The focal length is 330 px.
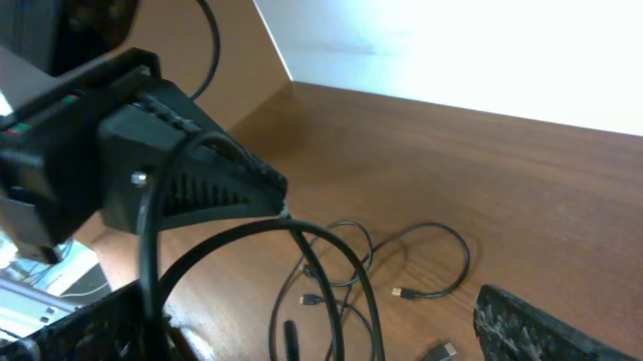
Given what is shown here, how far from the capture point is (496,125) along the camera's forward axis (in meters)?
0.665

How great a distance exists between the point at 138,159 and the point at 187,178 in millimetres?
22

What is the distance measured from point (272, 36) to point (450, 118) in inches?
25.50

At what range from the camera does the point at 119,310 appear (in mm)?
77

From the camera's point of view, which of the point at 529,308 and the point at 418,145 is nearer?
the point at 529,308

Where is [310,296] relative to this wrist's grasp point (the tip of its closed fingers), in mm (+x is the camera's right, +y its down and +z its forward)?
(-13, 158, 444)

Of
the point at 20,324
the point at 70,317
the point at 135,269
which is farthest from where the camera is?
the point at 135,269

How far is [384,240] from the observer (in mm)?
569

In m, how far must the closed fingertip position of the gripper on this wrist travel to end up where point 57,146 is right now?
0.106

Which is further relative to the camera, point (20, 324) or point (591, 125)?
point (591, 125)

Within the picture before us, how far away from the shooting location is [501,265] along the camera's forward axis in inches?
18.49

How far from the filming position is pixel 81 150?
12.5 centimetres

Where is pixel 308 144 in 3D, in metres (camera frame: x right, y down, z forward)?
(-0.025, -0.092, 0.854)

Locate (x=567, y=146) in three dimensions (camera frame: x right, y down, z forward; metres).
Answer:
(0.439, -0.059, 0.570)

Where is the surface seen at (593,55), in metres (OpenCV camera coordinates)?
(0.431, -0.196, 0.507)

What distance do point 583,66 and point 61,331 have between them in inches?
27.56

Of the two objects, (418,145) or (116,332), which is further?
(418,145)

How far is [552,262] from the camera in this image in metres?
0.448

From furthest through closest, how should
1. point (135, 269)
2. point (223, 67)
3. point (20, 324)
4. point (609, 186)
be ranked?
point (223, 67) → point (135, 269) → point (609, 186) → point (20, 324)

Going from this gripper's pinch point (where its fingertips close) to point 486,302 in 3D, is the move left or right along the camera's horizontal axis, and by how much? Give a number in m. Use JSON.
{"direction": "right", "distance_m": 0.047}

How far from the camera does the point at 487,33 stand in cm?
59.4

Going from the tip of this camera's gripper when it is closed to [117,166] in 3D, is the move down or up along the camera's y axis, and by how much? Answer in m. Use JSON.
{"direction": "up", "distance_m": 0.040}

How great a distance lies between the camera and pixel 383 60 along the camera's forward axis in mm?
814

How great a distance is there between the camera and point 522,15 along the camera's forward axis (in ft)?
1.760

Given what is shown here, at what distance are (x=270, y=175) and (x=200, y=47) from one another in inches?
35.49

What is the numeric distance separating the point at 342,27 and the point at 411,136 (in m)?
0.343

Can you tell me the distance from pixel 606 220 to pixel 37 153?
622 mm
